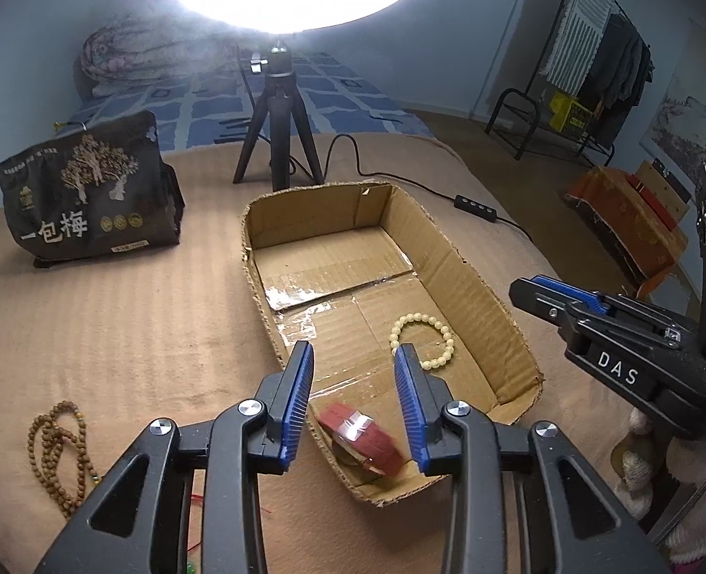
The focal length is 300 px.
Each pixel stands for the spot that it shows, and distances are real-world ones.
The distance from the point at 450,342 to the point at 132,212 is 0.33 m.
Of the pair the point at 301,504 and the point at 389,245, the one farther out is the point at 389,245.
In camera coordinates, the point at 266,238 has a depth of 0.29 m.
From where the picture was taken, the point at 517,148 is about 1.52 m away.
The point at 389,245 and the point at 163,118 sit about 0.57 m from each other.
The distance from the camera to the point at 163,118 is 0.48 m.
